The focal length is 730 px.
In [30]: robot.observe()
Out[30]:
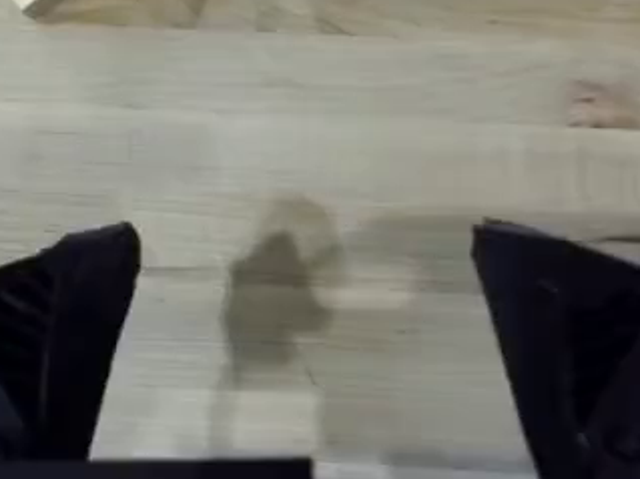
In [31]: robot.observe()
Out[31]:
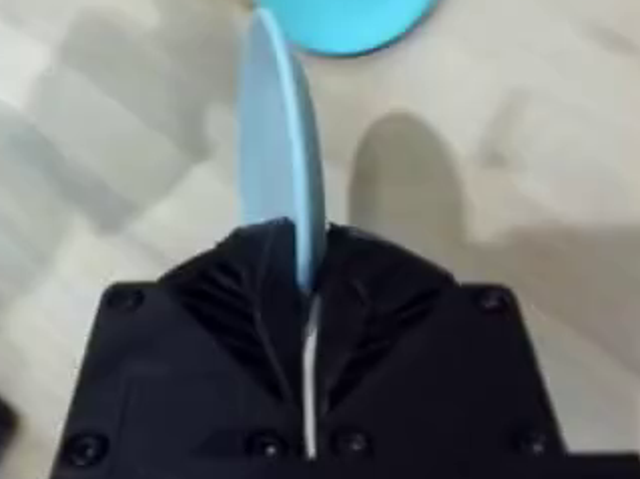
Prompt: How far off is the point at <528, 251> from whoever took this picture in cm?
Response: 40.0

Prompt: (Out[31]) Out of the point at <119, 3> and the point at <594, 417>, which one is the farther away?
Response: point at <119, 3>

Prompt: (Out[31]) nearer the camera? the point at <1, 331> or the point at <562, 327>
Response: point at <562, 327>

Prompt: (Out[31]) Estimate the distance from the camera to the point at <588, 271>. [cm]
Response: 39.3

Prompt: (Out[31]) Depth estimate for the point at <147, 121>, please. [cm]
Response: 45.2

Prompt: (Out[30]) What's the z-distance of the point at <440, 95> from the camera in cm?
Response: 39.3

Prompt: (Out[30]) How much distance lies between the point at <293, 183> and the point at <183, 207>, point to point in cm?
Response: 6.1

